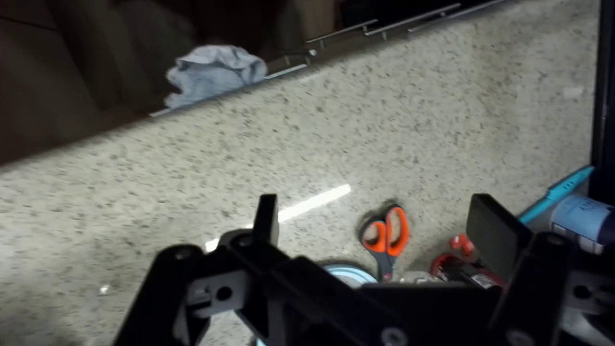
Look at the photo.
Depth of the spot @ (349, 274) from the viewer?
0.469 m
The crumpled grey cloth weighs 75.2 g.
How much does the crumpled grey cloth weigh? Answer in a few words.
75.2 g
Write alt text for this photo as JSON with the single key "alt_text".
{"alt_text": "A speckled countertop seen past a dark gripper, with orange-handled scissors, a crumpled grey cloth at the edge and a few other items."}
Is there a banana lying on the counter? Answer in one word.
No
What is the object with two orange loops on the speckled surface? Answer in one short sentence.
It is a pair of scissors.
